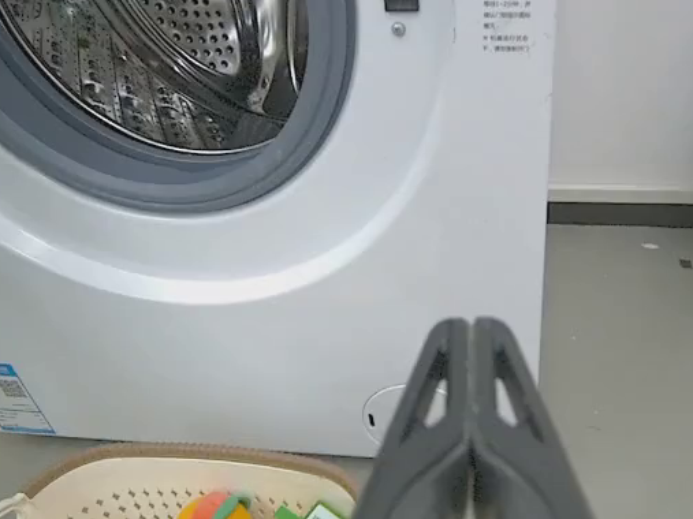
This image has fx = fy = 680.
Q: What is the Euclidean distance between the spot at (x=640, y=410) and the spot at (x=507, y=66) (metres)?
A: ~0.485 m
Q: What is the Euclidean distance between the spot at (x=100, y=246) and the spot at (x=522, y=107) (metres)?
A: ~0.391 m
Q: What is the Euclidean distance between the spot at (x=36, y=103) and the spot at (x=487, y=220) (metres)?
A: ~0.393 m
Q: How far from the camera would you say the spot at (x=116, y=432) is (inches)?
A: Its depth is about 30.1 in.
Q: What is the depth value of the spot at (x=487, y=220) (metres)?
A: Roughly 0.494 m from the viewpoint.
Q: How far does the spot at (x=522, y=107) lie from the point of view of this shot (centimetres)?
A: Its depth is about 43.7 cm.
